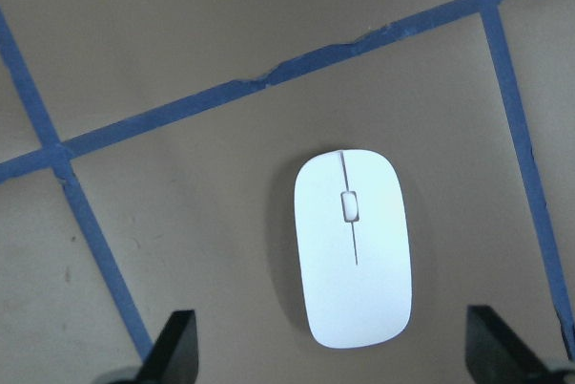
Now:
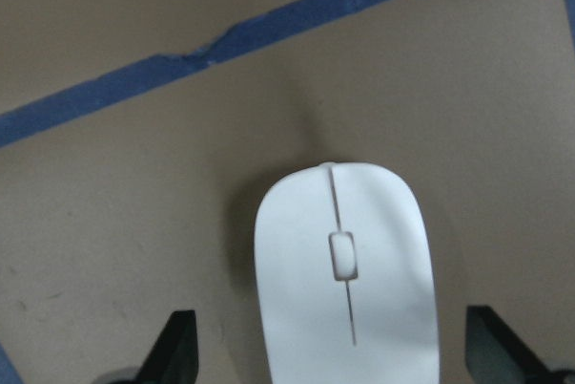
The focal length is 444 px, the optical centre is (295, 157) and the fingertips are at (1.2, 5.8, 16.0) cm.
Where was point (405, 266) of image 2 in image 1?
[389, 214]
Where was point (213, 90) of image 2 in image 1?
[268, 102]
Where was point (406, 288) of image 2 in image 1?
[389, 229]
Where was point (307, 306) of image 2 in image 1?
[327, 237]
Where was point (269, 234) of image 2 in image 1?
[303, 192]
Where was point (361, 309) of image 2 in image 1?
[361, 240]
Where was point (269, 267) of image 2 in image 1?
[303, 213]
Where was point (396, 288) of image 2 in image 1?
[383, 228]
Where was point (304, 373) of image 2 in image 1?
[324, 283]
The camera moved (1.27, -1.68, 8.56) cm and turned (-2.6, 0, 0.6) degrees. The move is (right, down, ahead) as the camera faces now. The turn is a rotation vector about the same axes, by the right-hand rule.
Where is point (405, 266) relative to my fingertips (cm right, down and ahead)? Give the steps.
In image 1: (389, 214)
Lens distortion: small
With the camera's turn undone = (389, 214) rotated by (2.6, 0, -0.6) degrees = (389, 193)
Disparity in y = 193 - 266 = -73 px
Pixels from centre = 193 - 157 = 36 px
Depth = (focal length * move down - pixels from centre * move ahead) / disparity = (444 * (-1.68) - 36 * 8.56) / (-73) = (-745.92 - 308.16) / (-73) = -1054.08 / (-73) = 14.4 cm
Right of the camera = (x - centre x) * depth / focal length = (405 - 295) * 14.4 / 444 = 3.6 cm
Down from the camera = (y - centre y) * depth / focal length = (266 - 157) * 14.4 / 444 = 3.5 cm
From the fingertips = (right, down, depth) - fingertips = (3.6, 3.5, 14.4) - (1.2, 5.8, 16.0) = (2.4, -2.3, -1.6) cm
Would the fingertips close on that exact spot? no
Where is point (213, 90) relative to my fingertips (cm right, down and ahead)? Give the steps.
In image 1: (268, 102)
Lens distortion: small
With the camera's turn undone = (268, 102) rotated by (2.6, 0, -0.6) degrees = (267, 82)
Disparity in x = 267 - 213 = 54 px
Pixels from centre = 267 - 295 = -28 px
Depth = (focal length * move right - pixels from centre * move ahead) / disparity = (444 * 1.27 - (-28) * 8.56) / 54 = (563.88 - (-239.68)) / 54 = 803.56 / 54 = 14.9 cm
Right of the camera = (x - centre x) * depth / focal length = (213 - 295) * 14.9 / 444 = -2.8 cm
Down from the camera = (y - centre y) * depth / focal length = (90 - 157) * 14.9 / 444 = -2.2 cm
From the fingertips = (right, down, depth) - fingertips = (-2.8, -2.2, 14.9) - (1.2, 5.8, 16.0) = (-4.0, -8.0, -1.1) cm
Would the fingertips close on that exact spot? no
